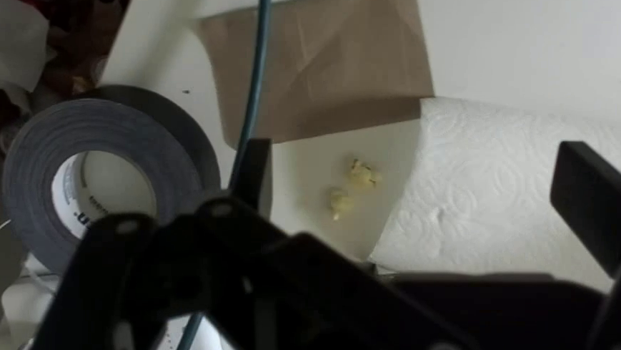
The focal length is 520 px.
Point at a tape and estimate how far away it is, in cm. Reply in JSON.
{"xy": [118, 120], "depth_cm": 37.4}
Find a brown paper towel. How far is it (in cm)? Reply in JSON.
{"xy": [347, 77], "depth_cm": 39.7}
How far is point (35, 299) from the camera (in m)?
0.445
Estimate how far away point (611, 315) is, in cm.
7.6
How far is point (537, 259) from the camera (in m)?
0.395
